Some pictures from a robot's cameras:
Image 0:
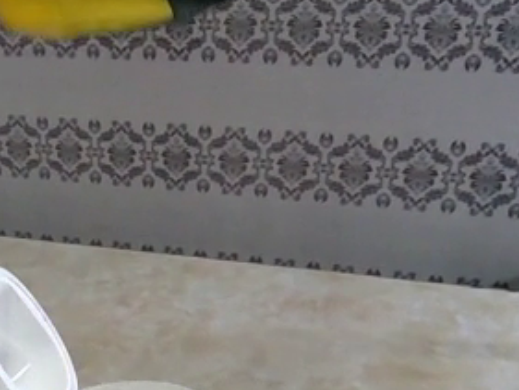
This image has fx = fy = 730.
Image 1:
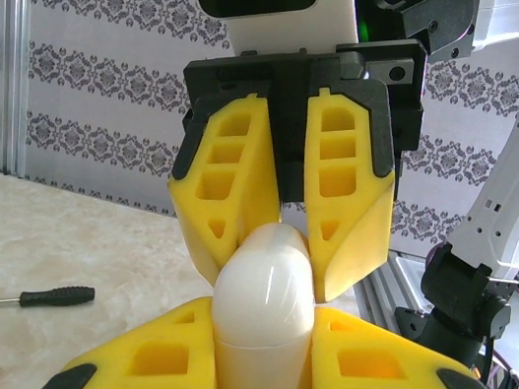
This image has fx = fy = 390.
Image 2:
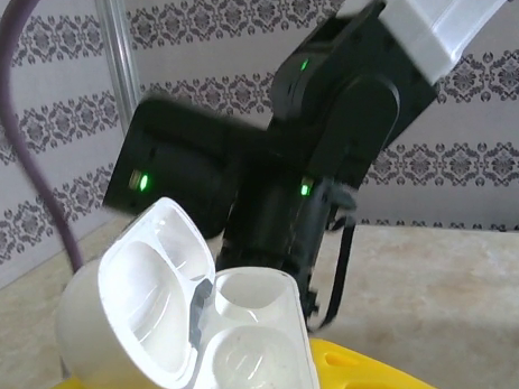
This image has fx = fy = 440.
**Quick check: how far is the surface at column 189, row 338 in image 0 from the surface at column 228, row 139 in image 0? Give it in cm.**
About 26.7 cm

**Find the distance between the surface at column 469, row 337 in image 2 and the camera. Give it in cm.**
About 43.3 cm

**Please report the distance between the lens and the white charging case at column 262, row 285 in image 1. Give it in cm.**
About 7.6 cm

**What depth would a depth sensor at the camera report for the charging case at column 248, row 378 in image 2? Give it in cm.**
About 6.6 cm

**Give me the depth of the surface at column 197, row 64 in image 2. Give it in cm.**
About 80.3 cm

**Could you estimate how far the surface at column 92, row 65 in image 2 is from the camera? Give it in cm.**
About 79.6 cm

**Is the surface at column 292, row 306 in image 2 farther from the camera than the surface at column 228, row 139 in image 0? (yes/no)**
No

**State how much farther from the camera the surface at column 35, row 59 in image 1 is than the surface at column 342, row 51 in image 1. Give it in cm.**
About 57.3 cm

